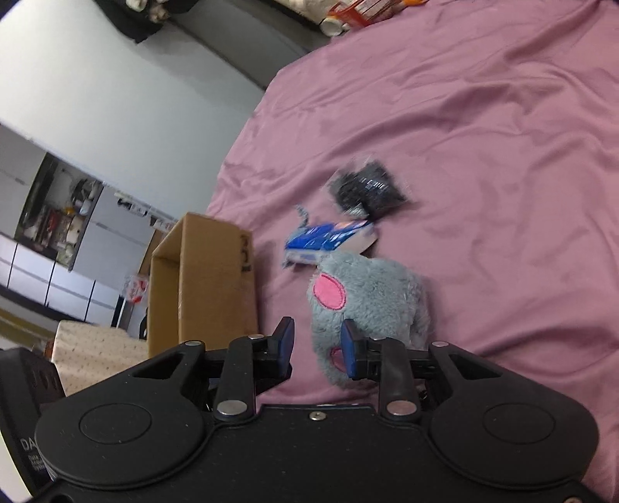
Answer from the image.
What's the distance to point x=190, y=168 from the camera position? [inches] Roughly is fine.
55
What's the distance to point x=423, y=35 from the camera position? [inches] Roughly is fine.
12
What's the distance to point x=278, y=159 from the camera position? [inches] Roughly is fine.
18
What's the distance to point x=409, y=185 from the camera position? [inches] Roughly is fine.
10
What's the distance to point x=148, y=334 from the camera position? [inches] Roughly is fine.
14
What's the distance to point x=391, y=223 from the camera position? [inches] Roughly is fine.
10
